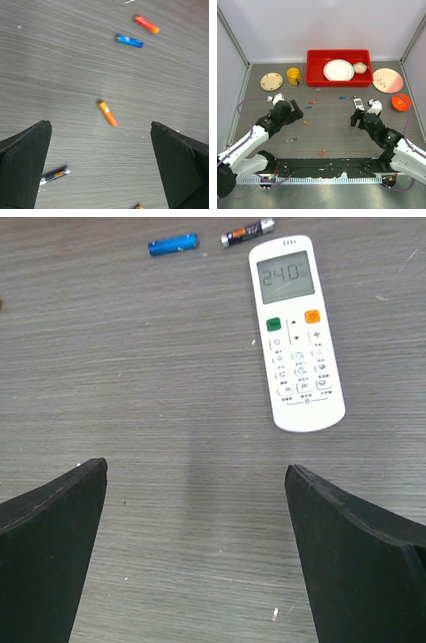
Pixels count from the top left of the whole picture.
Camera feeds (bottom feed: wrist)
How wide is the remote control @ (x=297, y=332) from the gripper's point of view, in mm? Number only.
45
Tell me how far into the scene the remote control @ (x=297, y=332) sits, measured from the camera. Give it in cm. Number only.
23.5
